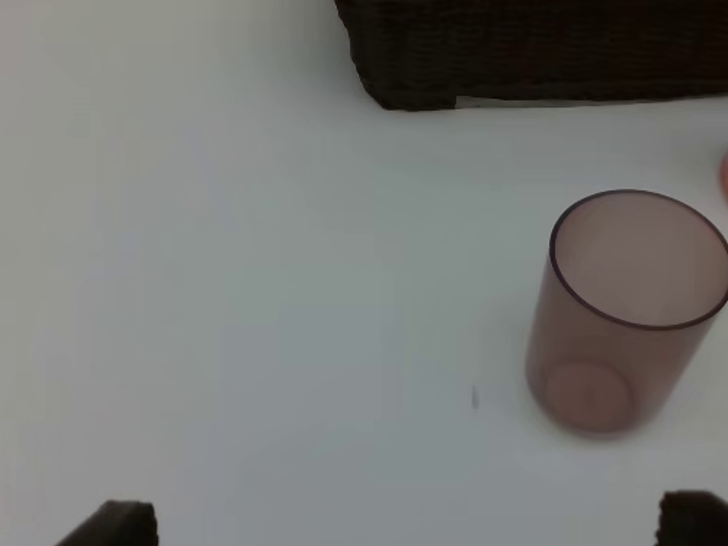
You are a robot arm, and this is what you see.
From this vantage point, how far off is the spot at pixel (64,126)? 52.4 centimetres
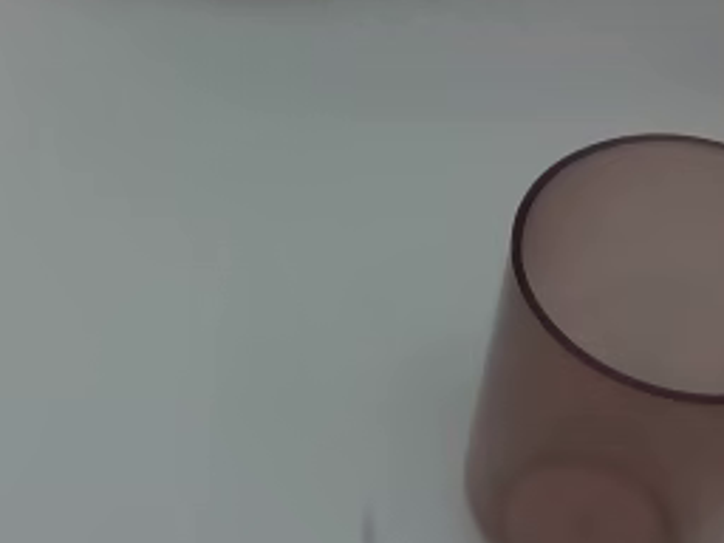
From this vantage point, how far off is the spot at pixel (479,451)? 39.9 centimetres
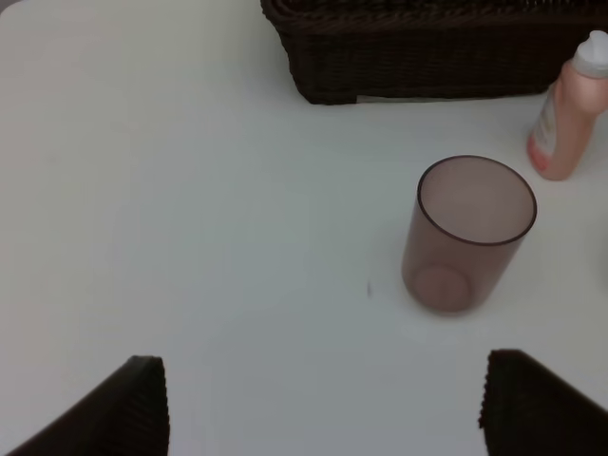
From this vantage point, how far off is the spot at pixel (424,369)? 38.0 centimetres
